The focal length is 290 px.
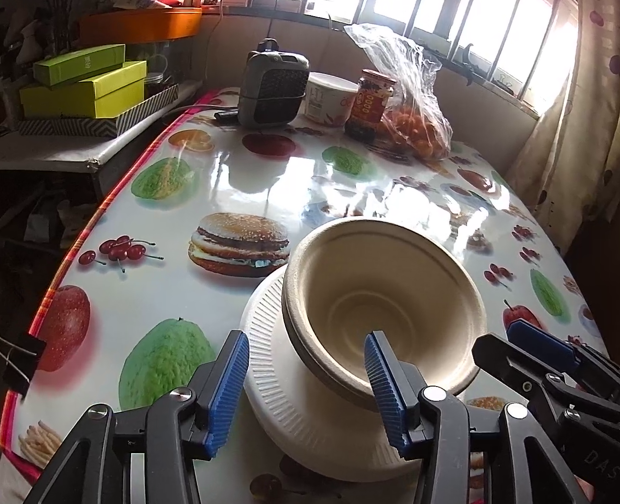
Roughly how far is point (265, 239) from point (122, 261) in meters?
0.138

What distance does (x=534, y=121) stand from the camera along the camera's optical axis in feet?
2.214

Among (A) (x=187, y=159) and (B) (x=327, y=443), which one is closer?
(B) (x=327, y=443)

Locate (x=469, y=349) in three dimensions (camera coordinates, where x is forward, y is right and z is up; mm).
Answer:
(150, 97, -58)

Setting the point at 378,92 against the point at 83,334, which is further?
the point at 378,92

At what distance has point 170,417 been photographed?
6.4cm

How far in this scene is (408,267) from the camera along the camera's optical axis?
0.677 ft

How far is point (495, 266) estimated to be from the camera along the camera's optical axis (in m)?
0.343

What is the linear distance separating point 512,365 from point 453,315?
0.074 m

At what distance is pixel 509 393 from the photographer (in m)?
0.208

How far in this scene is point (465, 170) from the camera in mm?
579

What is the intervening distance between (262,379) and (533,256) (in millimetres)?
483

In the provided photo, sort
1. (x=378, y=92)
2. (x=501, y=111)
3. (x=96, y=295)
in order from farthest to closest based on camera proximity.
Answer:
(x=501, y=111), (x=378, y=92), (x=96, y=295)

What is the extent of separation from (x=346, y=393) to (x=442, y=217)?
340mm

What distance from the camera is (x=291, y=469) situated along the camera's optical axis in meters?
0.145

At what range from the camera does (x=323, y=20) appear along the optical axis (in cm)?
57.3

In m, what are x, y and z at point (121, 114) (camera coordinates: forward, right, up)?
(0.363, -0.303, 0.227)

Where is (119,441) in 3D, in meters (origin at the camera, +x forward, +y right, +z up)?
(0.057, -0.055, -0.054)

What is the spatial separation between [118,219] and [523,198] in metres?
1.032

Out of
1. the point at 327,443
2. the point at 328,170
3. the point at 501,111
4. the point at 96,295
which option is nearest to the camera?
the point at 327,443

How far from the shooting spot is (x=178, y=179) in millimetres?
315

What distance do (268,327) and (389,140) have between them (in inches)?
19.02

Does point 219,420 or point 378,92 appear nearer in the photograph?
point 219,420
